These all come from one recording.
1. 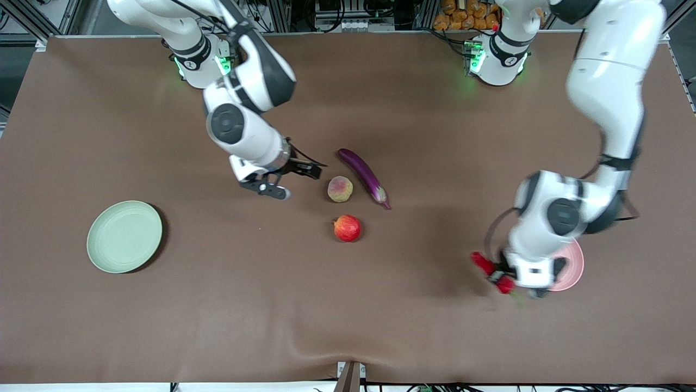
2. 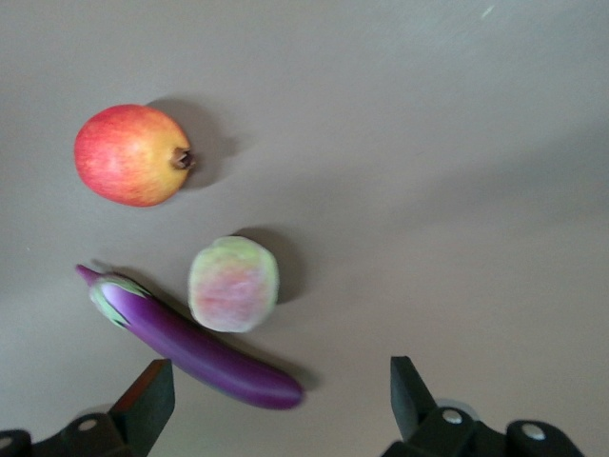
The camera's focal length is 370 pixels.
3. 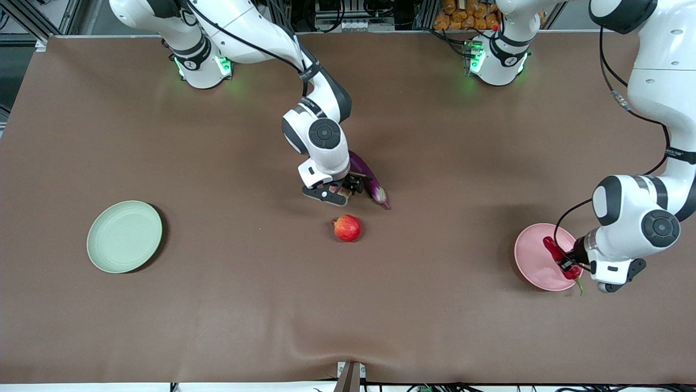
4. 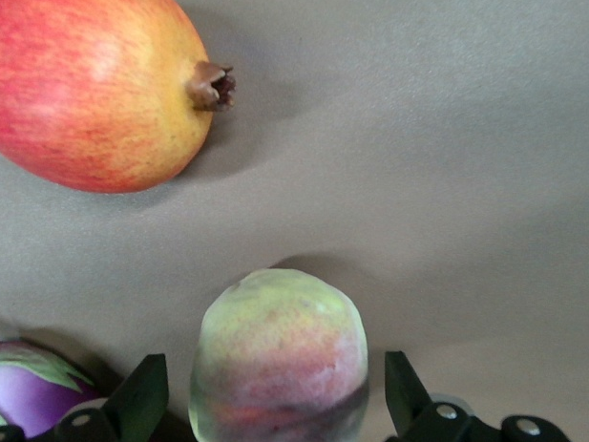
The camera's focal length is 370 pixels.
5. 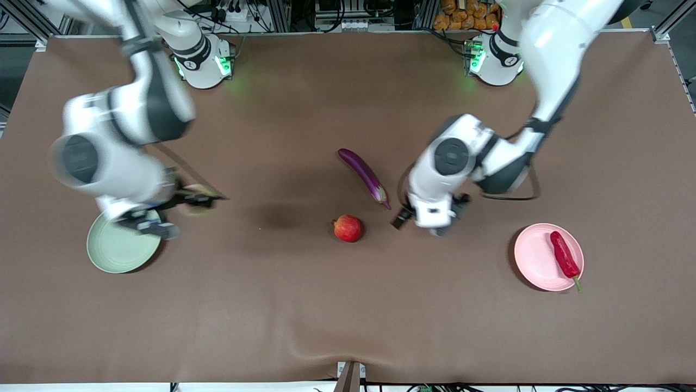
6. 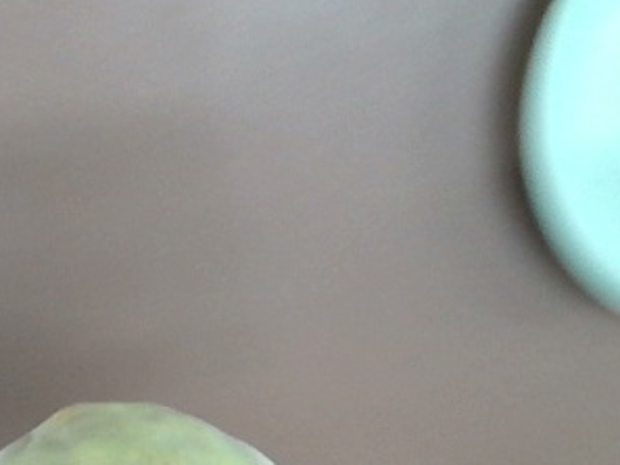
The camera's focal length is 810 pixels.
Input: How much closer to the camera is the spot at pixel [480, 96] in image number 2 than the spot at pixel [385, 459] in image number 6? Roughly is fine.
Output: 170 mm
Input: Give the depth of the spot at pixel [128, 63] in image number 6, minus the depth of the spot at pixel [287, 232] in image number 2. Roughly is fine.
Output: 51 mm
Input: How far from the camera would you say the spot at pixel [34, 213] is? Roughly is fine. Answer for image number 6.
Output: 374 mm
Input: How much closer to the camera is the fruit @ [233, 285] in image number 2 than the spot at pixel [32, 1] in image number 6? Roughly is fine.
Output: 80 mm
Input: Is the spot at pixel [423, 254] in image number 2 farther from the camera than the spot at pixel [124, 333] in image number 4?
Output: yes
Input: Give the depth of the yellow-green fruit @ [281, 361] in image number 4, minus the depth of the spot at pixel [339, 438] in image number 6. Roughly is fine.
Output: -308 mm
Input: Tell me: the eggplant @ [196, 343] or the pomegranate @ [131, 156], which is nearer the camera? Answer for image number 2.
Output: the pomegranate
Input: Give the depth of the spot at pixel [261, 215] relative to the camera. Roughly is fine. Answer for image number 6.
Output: 394 mm
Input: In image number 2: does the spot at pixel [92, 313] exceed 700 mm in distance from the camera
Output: no
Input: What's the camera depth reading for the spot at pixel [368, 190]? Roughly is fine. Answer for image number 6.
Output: 402 mm
